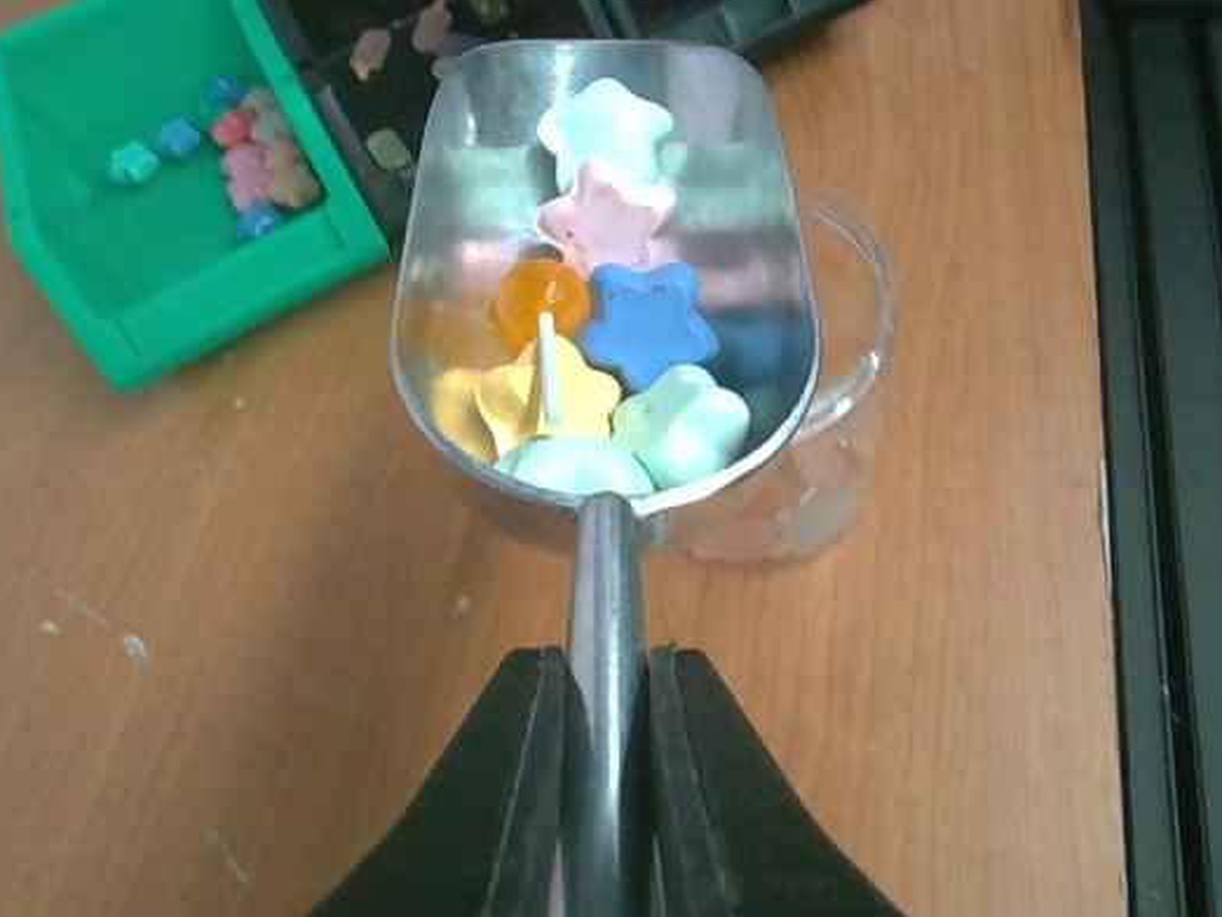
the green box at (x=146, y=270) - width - 0.120 metres
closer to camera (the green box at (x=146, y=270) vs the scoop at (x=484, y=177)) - the scoop
